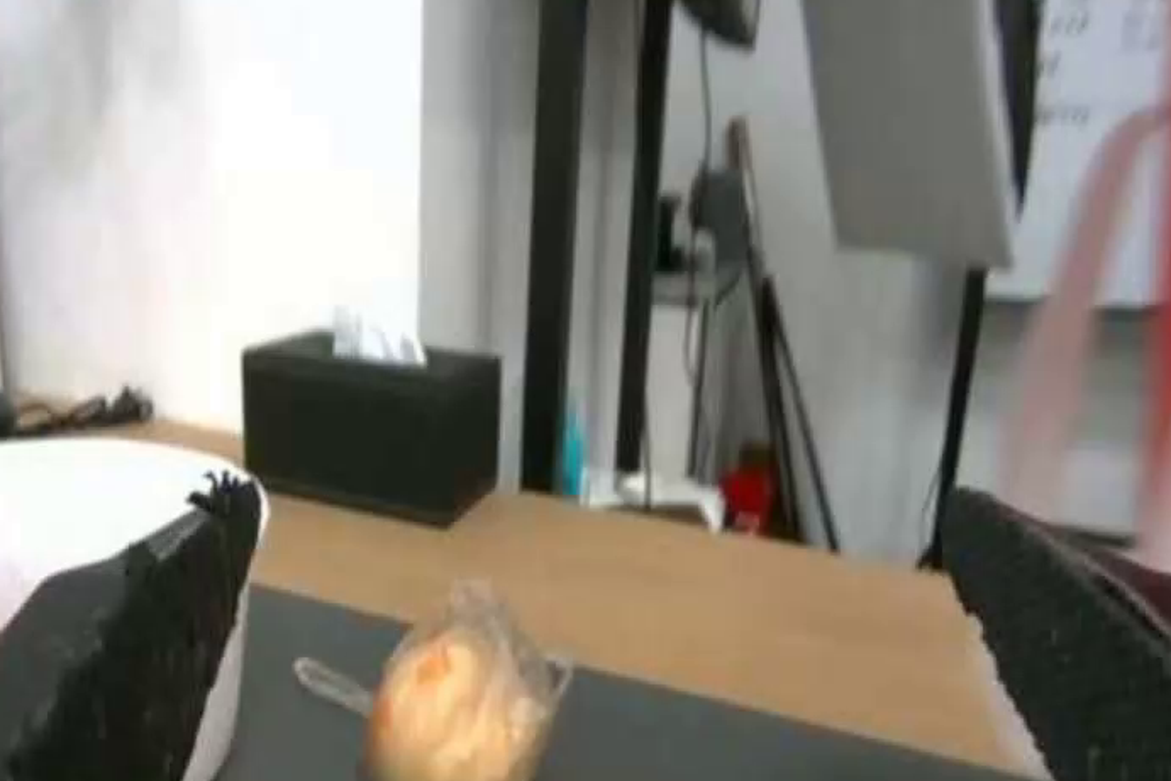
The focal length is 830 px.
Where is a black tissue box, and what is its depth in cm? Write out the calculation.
Position in the image: (358, 434)
Edge pixels: (244, 407), (496, 445)
Apparent size = sqrt((496 - 244)^2 + (445 - 407)^2) = 255 px
True size: about 22.5 cm
Depth = focal length * true size / apparent size = 830 * 22.5 / 255 = 73.2 cm
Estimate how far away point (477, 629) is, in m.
0.39
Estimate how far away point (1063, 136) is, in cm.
233.2
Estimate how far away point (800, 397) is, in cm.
273.0
